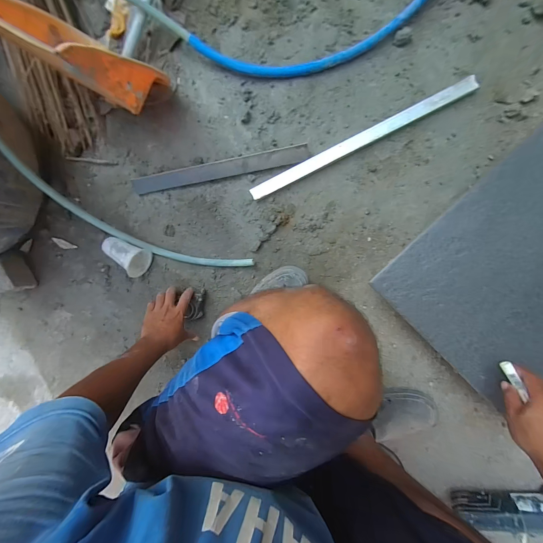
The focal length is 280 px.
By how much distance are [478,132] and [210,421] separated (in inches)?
28.80

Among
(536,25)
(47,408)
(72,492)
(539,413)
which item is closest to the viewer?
(72,492)

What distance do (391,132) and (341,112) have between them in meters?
0.113

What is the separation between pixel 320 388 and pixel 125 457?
1.100 feet

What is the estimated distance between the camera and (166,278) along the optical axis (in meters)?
0.662

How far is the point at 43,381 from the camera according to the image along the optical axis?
0.690 meters

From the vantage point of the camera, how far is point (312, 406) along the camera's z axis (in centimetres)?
18.1

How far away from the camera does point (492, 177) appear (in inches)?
19.56

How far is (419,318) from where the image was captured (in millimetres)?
515

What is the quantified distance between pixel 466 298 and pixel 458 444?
35.3cm

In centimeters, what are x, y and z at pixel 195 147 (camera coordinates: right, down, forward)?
(-17.9, -28.7, 64.8)

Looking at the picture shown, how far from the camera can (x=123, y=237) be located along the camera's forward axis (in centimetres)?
63.1

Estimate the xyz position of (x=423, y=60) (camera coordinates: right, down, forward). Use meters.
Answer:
(0.317, -0.439, 0.600)

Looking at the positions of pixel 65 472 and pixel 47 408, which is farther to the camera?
pixel 47 408

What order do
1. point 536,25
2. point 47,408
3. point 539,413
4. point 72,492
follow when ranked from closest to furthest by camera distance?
1. point 72,492
2. point 47,408
3. point 539,413
4. point 536,25

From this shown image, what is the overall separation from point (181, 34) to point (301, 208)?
442mm

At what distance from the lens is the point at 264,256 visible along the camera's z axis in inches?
25.22

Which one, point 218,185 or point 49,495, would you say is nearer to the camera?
point 49,495

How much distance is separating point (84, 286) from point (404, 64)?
888 mm

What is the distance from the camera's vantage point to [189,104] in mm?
635

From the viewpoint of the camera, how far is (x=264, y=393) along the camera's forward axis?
0.644ft

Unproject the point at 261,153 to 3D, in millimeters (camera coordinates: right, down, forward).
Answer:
(-23, -252, 601)

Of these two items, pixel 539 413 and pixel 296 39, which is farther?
pixel 296 39
